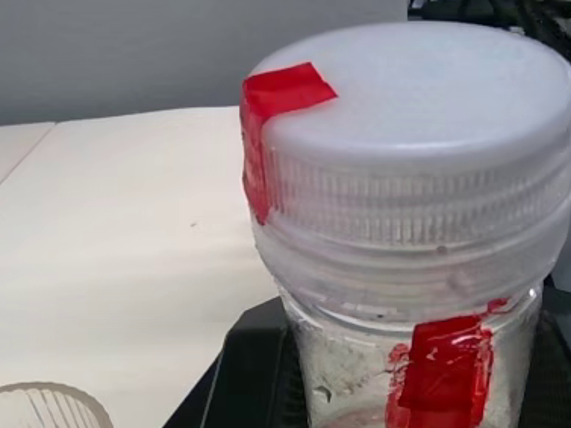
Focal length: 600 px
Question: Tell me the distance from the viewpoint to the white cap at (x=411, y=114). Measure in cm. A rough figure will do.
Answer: 6 cm.

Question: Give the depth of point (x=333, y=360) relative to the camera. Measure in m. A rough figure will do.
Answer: 0.07 m.

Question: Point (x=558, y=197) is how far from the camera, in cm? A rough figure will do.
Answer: 6 cm.

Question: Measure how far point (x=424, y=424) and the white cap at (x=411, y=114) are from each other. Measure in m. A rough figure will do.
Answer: 0.04 m.

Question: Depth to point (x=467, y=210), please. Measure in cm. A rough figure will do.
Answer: 6 cm.

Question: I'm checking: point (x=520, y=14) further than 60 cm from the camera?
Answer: No.

